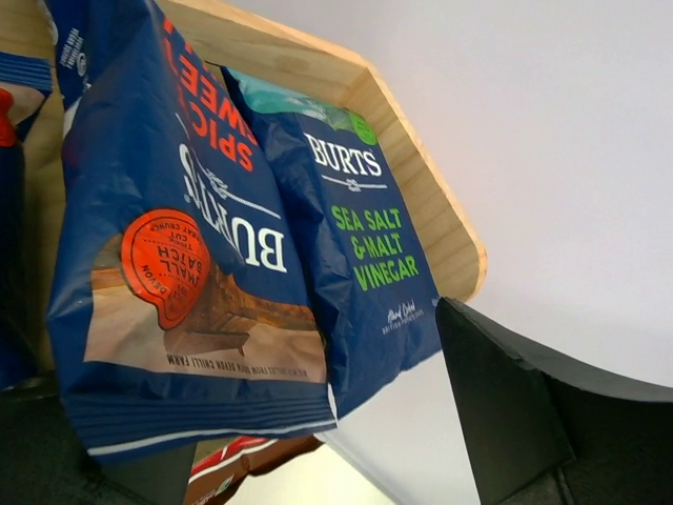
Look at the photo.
lateral move to align with the blue bag seen at column 24, row 76 - Left by 109 mm.
end effector to the blue bag seen at column 24, row 76 axial - 59 mm.
